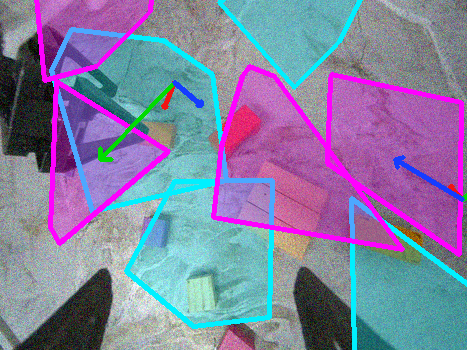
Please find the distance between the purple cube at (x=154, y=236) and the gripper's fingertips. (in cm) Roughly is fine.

The fingertips are 17 centimetres from the purple cube at (x=154, y=236).

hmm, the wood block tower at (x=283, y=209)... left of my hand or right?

Easy: right.

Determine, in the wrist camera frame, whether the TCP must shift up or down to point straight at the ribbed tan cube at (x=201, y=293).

Go down to aim at the ribbed tan cube at (x=201, y=293).

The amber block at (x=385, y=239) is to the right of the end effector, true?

Yep

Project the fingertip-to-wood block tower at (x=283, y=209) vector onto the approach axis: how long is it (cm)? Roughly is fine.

12 centimetres from the fingertips.

